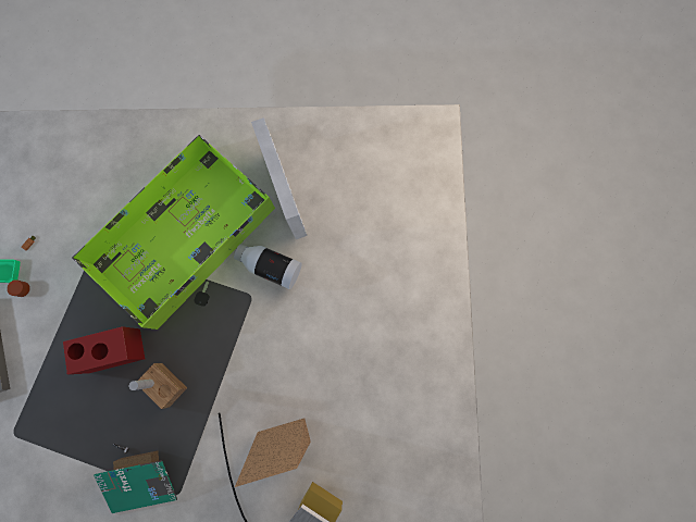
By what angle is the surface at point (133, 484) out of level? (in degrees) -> 32
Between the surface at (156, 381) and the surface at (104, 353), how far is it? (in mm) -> 101
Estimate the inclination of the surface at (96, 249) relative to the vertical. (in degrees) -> 0
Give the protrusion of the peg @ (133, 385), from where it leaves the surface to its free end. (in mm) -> 60
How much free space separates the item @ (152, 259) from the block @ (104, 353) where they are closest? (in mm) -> 20
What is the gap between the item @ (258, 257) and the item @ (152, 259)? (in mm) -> 10
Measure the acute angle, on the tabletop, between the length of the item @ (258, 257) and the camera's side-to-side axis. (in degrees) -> 23
